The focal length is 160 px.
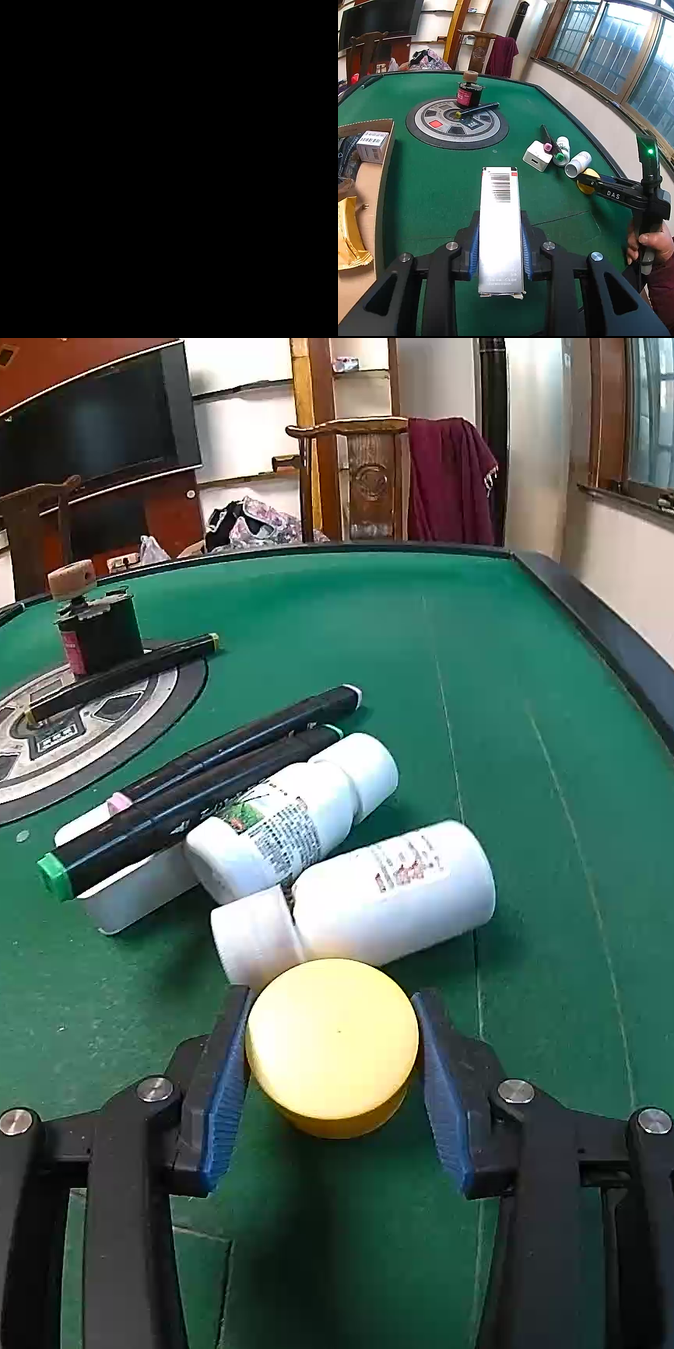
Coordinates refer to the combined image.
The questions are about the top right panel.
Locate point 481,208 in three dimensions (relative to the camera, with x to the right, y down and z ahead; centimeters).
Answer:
(-1.5, 2.5, 9.5)

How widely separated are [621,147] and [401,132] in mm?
1244

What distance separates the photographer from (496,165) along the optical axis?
254 millimetres

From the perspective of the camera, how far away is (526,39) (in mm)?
1448

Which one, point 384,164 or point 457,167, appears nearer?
point 384,164

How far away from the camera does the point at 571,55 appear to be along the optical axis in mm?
1435

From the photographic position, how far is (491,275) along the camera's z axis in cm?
7.5

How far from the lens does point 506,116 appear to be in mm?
388

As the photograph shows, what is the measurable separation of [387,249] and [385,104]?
35.0 centimetres

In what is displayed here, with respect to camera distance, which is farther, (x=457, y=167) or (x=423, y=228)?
(x=457, y=167)

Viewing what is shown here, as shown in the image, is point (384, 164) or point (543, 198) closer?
point (384, 164)

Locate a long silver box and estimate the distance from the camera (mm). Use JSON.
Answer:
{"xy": [500, 227], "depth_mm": 89}

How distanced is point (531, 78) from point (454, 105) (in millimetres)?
1854

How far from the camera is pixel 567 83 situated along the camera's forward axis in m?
1.333

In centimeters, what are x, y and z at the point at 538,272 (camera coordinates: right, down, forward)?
(1.5, 4.7, 6.0)

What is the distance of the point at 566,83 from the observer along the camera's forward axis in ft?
4.408

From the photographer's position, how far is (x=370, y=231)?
0.117 metres

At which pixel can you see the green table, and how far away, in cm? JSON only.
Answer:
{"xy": [429, 186], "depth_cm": 19.0}

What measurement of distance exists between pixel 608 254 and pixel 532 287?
0.148 meters
